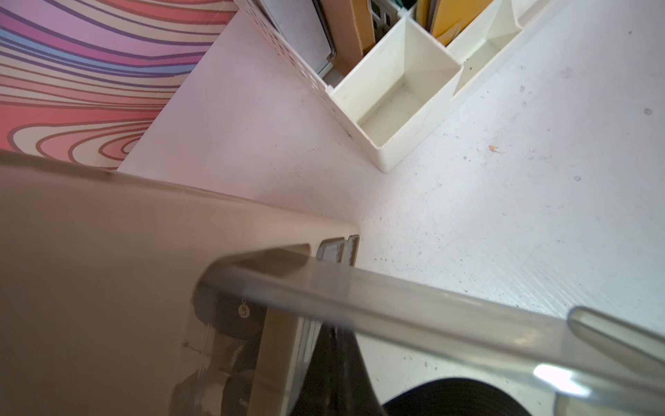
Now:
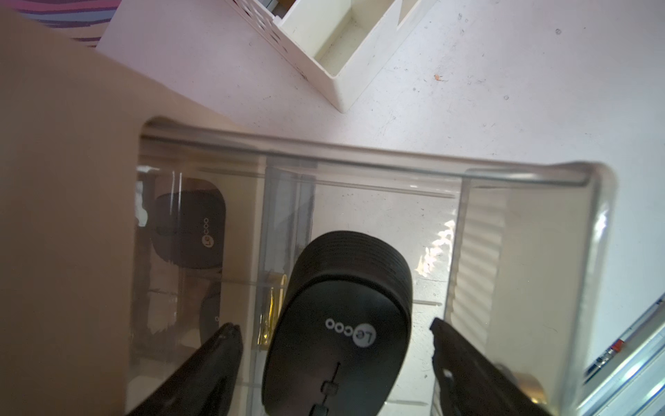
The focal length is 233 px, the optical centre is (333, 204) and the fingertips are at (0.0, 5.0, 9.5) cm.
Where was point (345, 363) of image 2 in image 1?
out of view
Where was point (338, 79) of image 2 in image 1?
[383, 149]
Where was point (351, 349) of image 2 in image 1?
out of view
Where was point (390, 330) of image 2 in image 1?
out of view
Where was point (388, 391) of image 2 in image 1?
out of view
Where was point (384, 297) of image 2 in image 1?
out of view
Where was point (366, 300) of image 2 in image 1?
out of view
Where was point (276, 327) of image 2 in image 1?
out of view
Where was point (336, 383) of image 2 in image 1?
out of view
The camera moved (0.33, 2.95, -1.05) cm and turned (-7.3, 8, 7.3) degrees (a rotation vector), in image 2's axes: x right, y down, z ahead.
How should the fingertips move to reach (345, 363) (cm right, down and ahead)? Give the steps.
Same point in image 1: out of view, so can't triangulate
Estimated depth: about 9.8 cm
Right of the camera: about 0.5 cm
Down from the camera: about 6.3 cm
From the fingertips = (right, down, depth) - fingertips = (0.5, 6.3, 9.8) - (0.0, 5.0, 9.5) = (0.5, 1.3, 0.3) cm
Between the fingers? maybe
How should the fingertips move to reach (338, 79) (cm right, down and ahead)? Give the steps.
Same point in image 1: (383, 149)
Lens distortion: small, but non-square pixels can throw off triangulation
Estimated depth: about 19.3 cm
Right of the camera: about 0.4 cm
Down from the camera: about -9.7 cm
From the fingertips = (right, down, depth) - fingertips = (0.4, -9.7, 19.3) - (0.0, 5.0, 9.5) = (0.4, -14.7, 9.8) cm
Between the fingers? no
